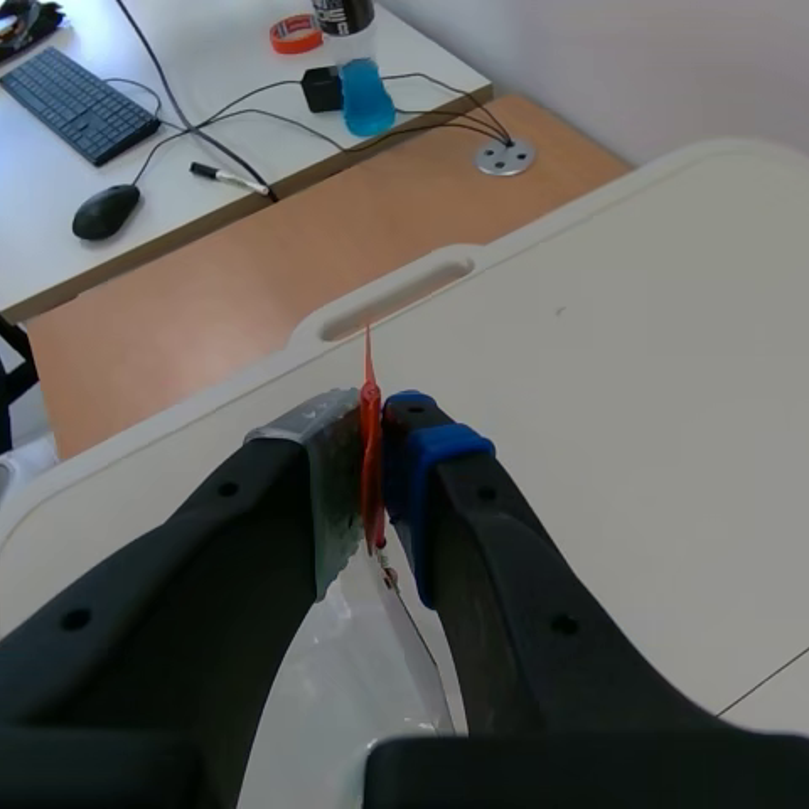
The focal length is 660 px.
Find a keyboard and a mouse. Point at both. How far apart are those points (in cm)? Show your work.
Keyboard: pixel (96, 118), depth ≈ 100.9 cm
Mouse: pixel (103, 214), depth ≈ 84.0 cm
Difference across the image ≈ 22.1 cm
Depth difference = 100.9 − 84.0 = 16.9 cm
Distance = √(difference across the image² + depth difference²) = √(22.1² + 16.9²) = 27.8 cm
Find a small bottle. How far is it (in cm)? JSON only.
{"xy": [366, 108], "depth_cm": 89.3}
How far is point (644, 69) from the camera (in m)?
0.696
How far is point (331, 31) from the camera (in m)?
0.798
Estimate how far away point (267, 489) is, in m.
0.089
